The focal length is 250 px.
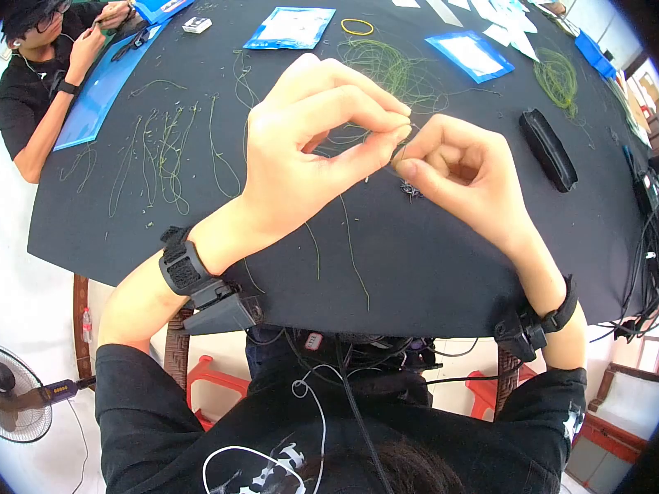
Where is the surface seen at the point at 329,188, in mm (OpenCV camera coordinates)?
(0, -32, 134)

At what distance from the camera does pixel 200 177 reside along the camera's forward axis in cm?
23.4

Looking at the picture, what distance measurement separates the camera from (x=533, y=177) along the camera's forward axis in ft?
0.75

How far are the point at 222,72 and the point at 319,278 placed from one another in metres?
0.29

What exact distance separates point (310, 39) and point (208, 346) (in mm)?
1273

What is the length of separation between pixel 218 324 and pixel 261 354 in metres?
0.30

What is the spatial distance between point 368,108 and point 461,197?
80mm

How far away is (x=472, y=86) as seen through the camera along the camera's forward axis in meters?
0.23

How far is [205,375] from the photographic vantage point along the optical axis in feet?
2.65

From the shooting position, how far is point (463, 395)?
863 millimetres

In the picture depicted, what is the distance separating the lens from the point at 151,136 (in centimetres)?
24.3

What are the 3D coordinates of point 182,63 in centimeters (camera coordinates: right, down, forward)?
(-22.1, -28.6, 25.9)

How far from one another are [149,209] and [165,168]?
2.03 inches

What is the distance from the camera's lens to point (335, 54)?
247 mm

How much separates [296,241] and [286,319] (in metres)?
0.07

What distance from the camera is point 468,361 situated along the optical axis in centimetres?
92.9

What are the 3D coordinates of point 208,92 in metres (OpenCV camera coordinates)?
(-0.149, -0.197, 0.247)

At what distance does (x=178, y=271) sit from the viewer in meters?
0.16
